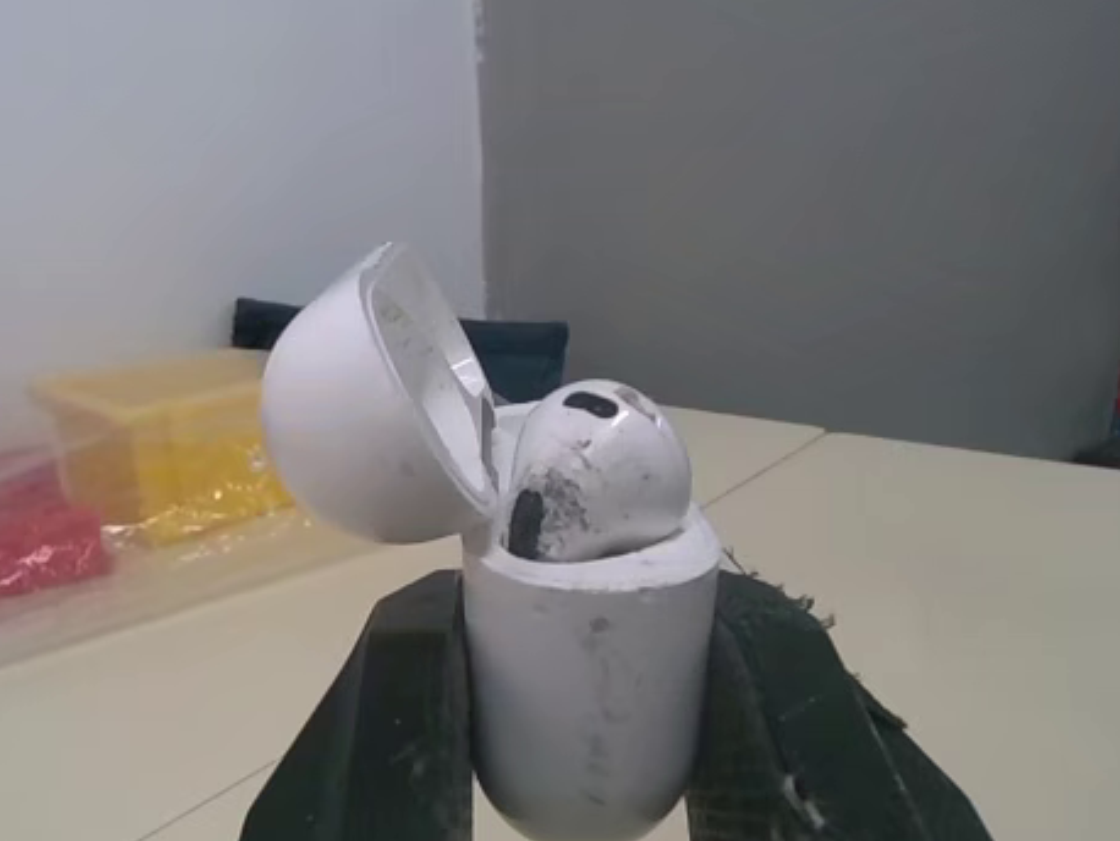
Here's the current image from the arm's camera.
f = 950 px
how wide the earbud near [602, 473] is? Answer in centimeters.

1.4

